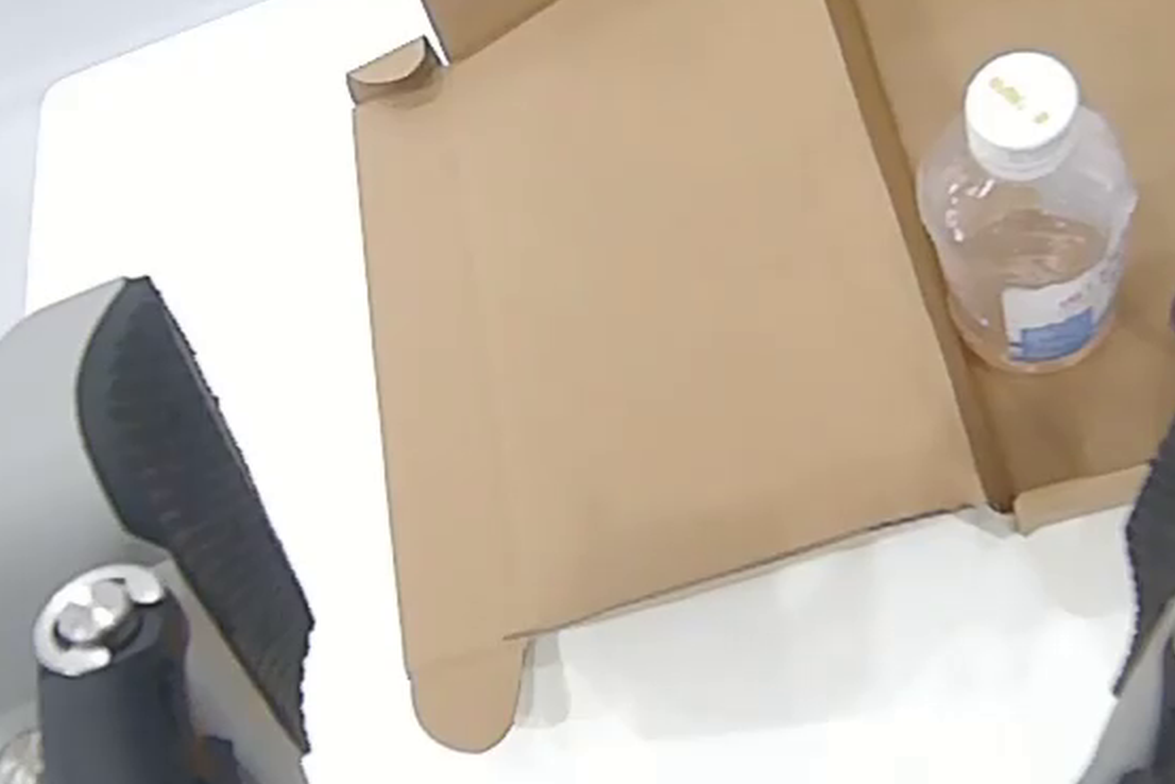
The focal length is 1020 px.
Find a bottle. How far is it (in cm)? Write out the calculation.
Position in the image: (1023, 194)
Opposite edges: (936, 243), (1128, 180)
Span in pixels = sqrt((1128 - 936)**2 + (243 - 180)**2) = 202 px
Physical span ~ 6.1 cm
Depth = focal length * physical span / span in pixels = 1020 * 6.1 / 202 = 30.8 cm
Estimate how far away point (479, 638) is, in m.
0.444
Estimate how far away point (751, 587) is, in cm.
44.2
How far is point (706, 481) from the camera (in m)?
0.415
